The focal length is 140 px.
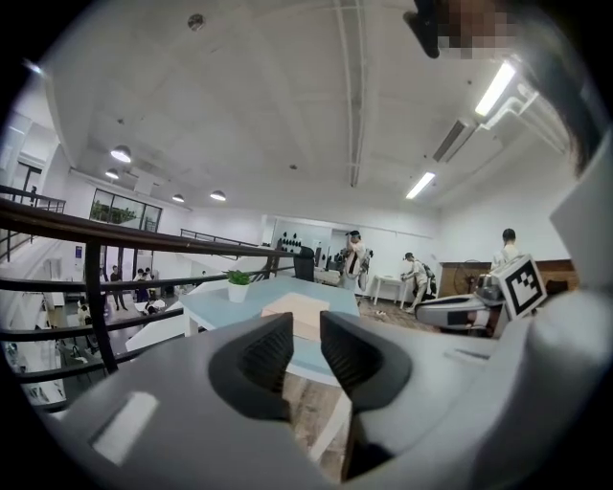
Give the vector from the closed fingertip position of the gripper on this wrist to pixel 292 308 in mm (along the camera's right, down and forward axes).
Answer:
(-78, 223, 464)

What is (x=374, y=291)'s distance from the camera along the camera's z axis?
3710 millimetres

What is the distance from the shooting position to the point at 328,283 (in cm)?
226.3

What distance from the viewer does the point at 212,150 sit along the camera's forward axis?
3352mm

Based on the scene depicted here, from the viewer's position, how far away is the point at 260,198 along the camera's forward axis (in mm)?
4799

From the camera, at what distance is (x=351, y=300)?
3.524ft

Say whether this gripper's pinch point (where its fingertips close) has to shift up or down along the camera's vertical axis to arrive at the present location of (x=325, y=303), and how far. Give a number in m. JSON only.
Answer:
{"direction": "down", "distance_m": 0.266}

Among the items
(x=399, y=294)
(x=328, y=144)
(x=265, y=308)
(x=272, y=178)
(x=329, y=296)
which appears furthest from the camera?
(x=272, y=178)

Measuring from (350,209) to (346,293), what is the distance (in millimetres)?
3343

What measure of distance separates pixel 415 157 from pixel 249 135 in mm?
3667

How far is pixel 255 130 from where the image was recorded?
8.491 ft

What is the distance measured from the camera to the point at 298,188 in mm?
4553

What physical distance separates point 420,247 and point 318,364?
14.542 feet

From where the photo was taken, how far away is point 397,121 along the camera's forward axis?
1.710 meters

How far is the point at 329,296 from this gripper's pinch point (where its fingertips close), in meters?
1.058

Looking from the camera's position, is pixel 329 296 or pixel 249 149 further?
pixel 249 149

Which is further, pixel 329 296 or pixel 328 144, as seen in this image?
pixel 328 144

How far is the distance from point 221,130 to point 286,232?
4.484 metres

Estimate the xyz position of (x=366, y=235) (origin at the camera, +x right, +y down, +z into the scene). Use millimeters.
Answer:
(1631, -206, 3955)

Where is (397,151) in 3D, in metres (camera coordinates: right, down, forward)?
(1.812, -1.874, 2.384)

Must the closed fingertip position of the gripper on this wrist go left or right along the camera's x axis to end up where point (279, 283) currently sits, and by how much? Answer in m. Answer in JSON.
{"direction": "left", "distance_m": 0.267}

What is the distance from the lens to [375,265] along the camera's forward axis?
12.415 feet

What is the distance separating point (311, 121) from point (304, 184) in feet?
7.643

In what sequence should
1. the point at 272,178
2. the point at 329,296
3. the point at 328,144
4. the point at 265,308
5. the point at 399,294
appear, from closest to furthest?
1. the point at 265,308
2. the point at 329,296
3. the point at 328,144
4. the point at 399,294
5. the point at 272,178

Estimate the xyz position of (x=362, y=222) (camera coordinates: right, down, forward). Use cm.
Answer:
(153.7, -59.6, 399.7)

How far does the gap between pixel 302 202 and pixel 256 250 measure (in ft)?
11.673
